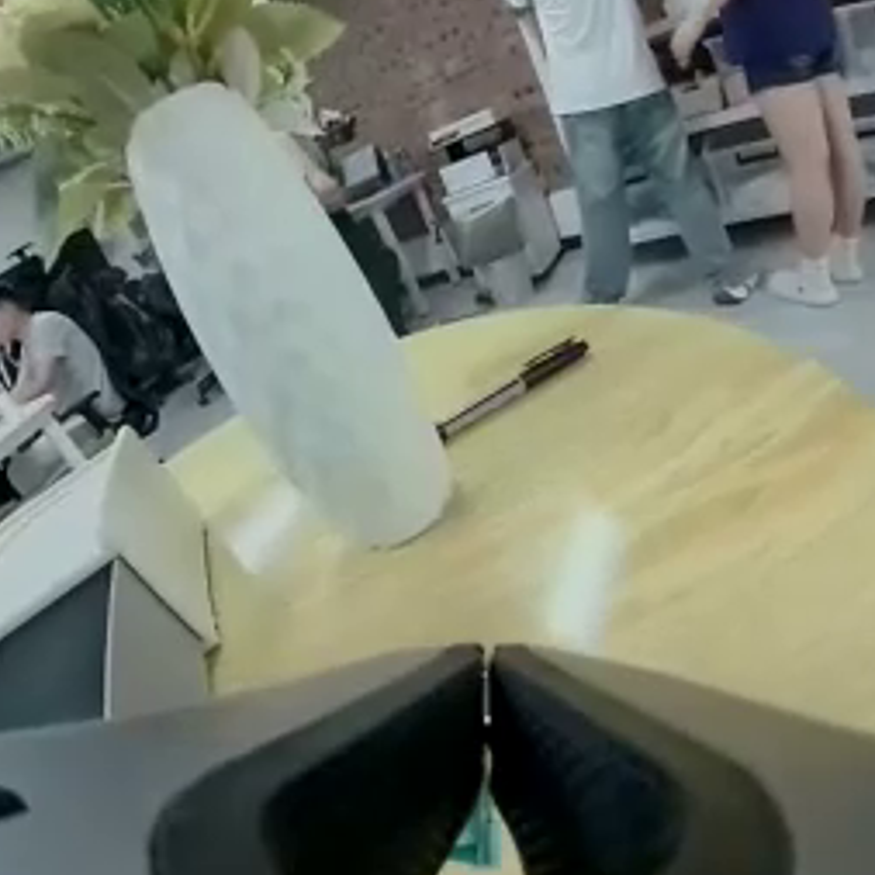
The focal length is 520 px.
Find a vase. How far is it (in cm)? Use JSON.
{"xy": [285, 319], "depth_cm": 17.8}
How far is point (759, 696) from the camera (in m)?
0.12
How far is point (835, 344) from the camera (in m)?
1.38
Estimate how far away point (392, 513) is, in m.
0.22
